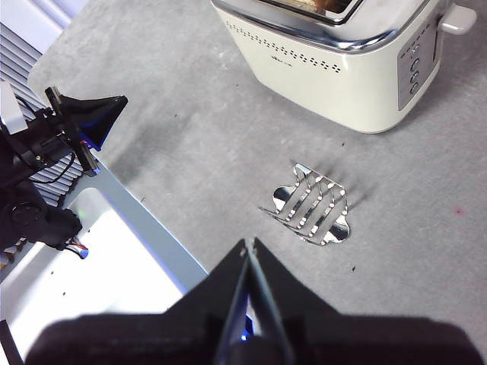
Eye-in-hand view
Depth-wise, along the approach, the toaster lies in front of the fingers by 22.6 cm.
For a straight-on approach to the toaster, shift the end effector 9.6 cm right and 6.1 cm up.
